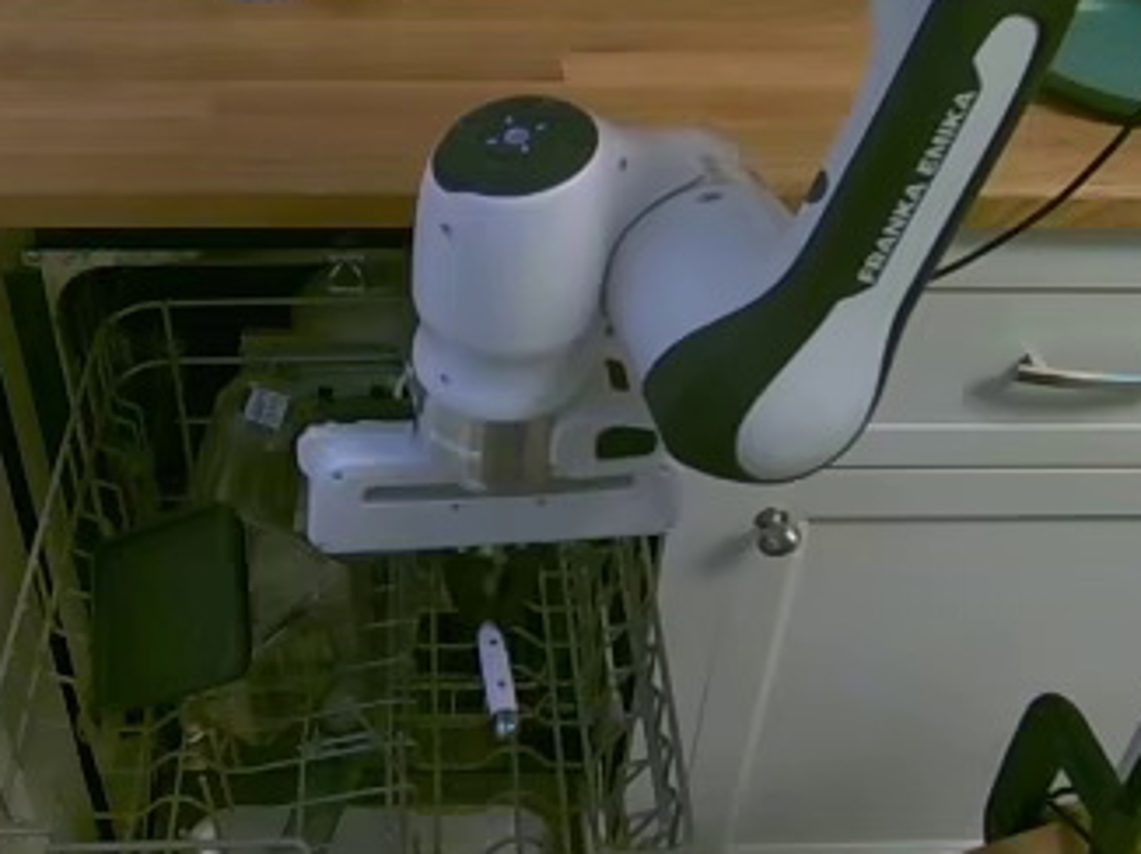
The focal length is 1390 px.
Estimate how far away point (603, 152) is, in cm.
58.3
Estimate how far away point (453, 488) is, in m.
0.717
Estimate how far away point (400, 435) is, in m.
0.702
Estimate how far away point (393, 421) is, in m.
0.696
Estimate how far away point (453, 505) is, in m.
0.722
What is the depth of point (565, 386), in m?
0.647
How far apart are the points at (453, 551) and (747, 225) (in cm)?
25.8
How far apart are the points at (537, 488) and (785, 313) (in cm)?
22.8
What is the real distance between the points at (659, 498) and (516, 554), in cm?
8.9
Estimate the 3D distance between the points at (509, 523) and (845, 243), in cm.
28.2
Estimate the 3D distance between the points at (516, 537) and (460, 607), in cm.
7.3
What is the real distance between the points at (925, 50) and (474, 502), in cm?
33.9
